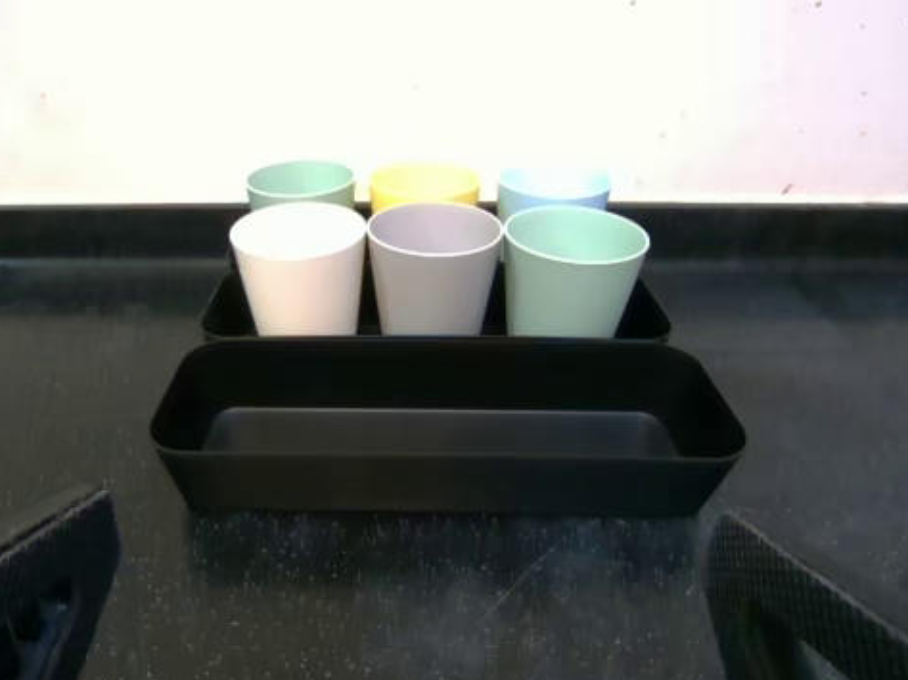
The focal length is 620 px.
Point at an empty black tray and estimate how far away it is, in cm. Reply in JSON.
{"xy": [441, 357], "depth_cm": 32.7}
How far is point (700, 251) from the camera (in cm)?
46.9
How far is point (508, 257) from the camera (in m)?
0.334
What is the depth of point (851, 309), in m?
0.424
